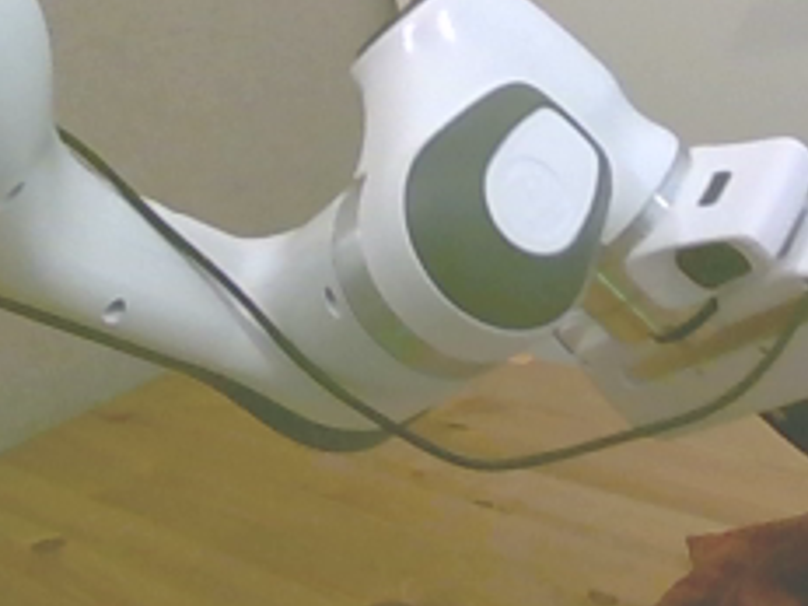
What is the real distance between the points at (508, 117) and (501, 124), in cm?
0.6
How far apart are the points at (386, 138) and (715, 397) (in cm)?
22.6
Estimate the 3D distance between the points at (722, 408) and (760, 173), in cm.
14.2
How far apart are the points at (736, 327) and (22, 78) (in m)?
0.33
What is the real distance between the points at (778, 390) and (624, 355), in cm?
7.9
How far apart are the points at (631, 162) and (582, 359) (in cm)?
14.5
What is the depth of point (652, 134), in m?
0.60
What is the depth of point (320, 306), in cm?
54.7
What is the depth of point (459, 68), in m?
0.56
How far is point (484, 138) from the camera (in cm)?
52.1
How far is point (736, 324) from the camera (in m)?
0.62
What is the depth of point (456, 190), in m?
0.51
